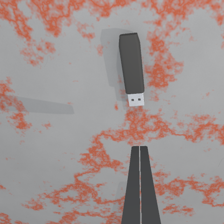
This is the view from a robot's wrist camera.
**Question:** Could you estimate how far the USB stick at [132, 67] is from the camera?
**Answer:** 13.3 centimeters

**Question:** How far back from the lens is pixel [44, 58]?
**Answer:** 15.1 centimeters

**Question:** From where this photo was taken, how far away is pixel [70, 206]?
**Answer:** 24.6 centimeters

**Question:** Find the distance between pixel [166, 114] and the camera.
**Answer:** 15.9 centimeters

